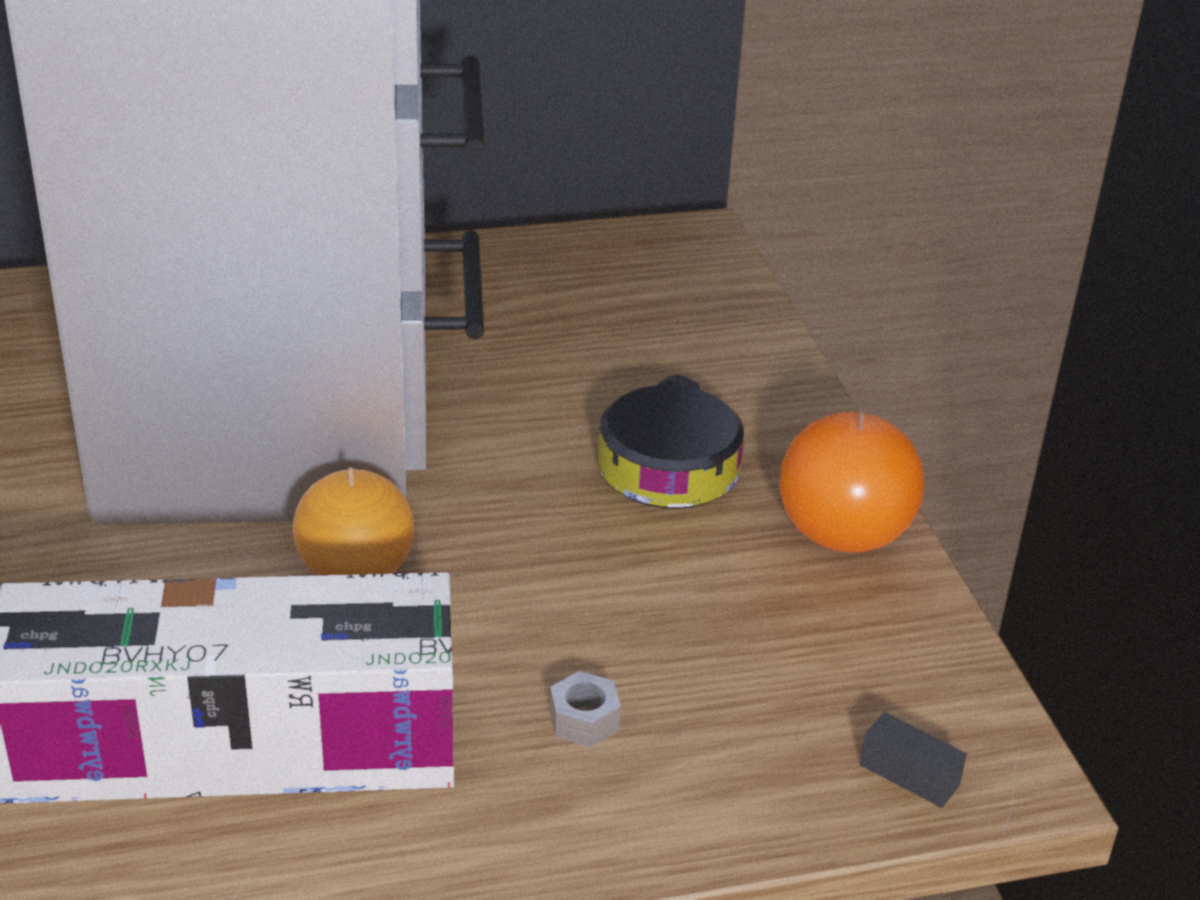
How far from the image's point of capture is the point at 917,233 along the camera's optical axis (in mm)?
2846

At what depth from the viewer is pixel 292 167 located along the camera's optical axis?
2.903 ft

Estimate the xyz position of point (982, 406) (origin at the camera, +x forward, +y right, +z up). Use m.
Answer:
(2.458, 0.525, 0.060)

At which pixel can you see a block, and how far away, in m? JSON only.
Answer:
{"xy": [913, 759], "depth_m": 0.854}

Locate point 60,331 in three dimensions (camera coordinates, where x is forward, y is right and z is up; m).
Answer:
(0.938, -0.283, 0.062)

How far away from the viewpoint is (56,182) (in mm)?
879

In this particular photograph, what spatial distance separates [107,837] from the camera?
0.823 metres

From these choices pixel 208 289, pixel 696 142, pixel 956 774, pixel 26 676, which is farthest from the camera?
pixel 696 142

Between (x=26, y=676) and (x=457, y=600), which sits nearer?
(x=26, y=676)

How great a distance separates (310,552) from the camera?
0.942 m

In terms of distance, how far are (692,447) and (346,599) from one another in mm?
262

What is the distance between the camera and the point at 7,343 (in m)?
1.150

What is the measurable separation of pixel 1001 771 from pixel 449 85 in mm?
649

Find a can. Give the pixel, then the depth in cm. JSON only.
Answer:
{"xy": [670, 446], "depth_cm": 102.8}

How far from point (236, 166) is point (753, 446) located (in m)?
0.370

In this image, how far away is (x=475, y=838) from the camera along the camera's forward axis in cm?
83.1

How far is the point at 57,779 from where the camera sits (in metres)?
0.830

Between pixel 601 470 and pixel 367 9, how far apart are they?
32.5 centimetres

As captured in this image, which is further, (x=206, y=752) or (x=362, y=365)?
(x=362, y=365)
